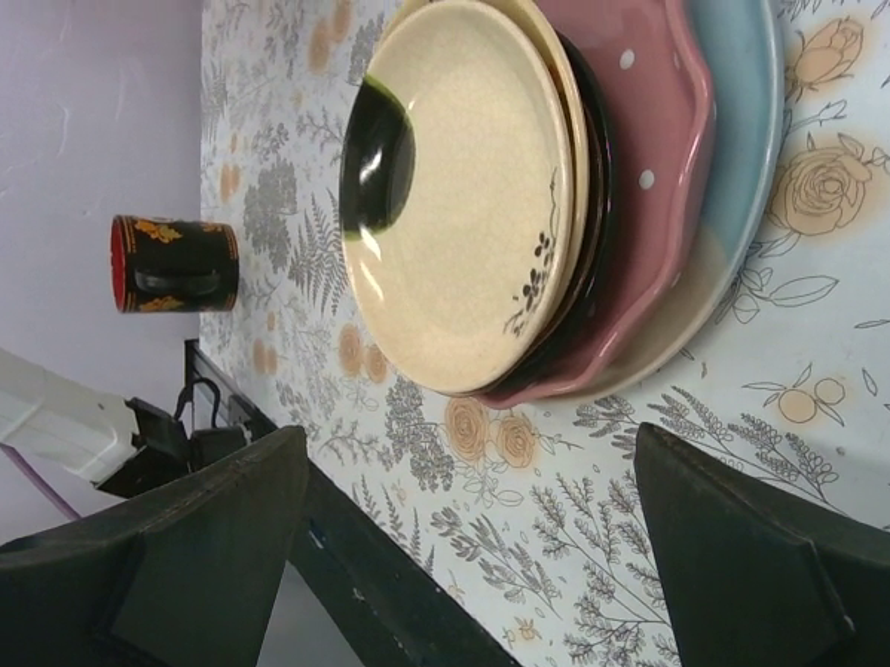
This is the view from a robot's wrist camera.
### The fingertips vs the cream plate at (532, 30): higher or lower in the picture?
In the picture, the fingertips appear lower than the cream plate at (532, 30).

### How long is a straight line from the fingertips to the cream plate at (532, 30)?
I'd put it at 13.2 centimetres.

